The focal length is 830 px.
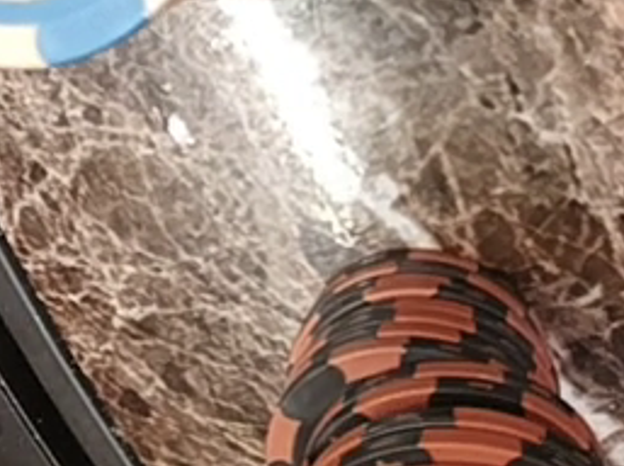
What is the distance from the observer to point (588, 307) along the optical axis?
121 mm

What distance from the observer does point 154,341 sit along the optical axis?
0.467ft

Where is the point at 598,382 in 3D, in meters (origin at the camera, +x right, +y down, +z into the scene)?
(0.045, 0.025, 0.126)

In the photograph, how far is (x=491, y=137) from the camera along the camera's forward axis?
0.379 ft

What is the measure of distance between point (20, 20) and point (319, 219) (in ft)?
0.226

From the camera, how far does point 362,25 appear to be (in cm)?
11.4

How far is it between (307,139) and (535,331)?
43 millimetres

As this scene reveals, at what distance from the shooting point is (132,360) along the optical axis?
0.476ft

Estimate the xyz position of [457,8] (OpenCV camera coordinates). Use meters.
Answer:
(0.020, -0.031, 0.110)

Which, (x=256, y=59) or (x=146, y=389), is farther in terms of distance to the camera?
(x=146, y=389)

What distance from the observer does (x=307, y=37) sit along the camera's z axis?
0.384 ft

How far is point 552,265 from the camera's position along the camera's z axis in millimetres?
120

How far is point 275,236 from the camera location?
129 mm

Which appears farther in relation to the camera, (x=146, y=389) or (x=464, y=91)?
(x=146, y=389)

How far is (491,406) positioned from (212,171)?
0.059 m

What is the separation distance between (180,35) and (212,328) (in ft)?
0.158

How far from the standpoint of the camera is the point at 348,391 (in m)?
0.102

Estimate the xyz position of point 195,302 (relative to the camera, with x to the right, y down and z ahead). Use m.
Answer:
(-0.019, 0.012, 0.137)

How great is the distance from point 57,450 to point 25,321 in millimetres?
28

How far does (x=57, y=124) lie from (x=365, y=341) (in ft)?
0.209
